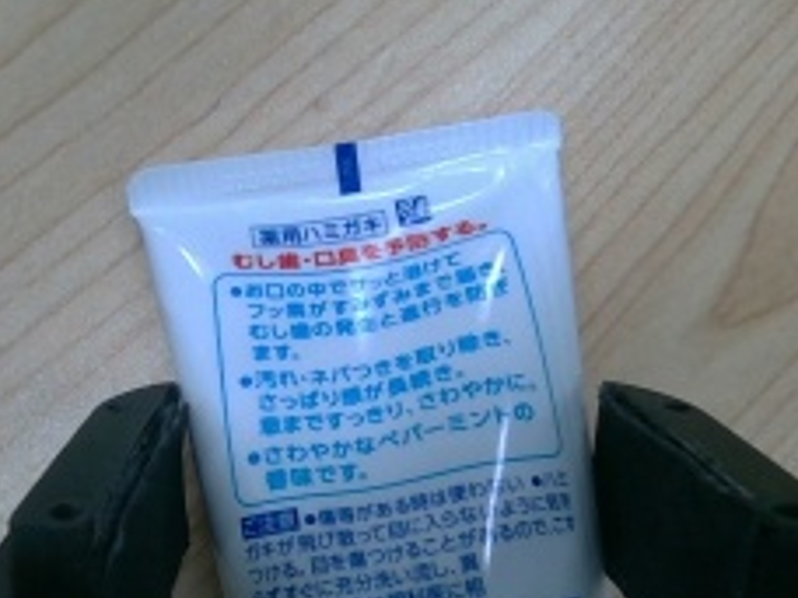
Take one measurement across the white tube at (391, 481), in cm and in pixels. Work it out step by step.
True size: about 4.4 cm
Endpoints: (208, 500), (591, 461)
Size in the image = sqrt((591 - 208)^2 + (500 - 461)^2) = 385 px
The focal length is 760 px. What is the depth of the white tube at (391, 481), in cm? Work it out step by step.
Distance = focal length * true size / size in the image = 760 * 4.4 / 385 = 8.7 cm
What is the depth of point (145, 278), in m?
0.11
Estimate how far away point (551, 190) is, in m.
0.09
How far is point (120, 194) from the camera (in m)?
0.11
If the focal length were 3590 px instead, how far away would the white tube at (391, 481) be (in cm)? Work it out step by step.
Distance = focal length * true size / size in the image = 3590 * 4.4 / 385 = 41.0 cm
